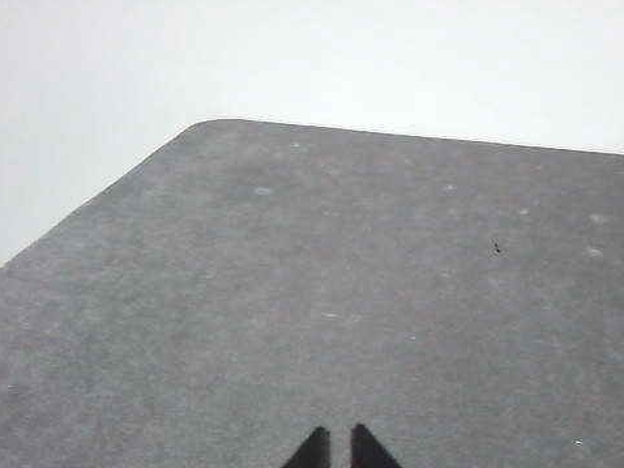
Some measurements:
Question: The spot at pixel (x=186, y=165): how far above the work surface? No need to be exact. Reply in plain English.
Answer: Its height is 0 in.

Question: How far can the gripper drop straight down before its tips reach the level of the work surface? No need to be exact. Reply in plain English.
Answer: I'd estimate 5 in.

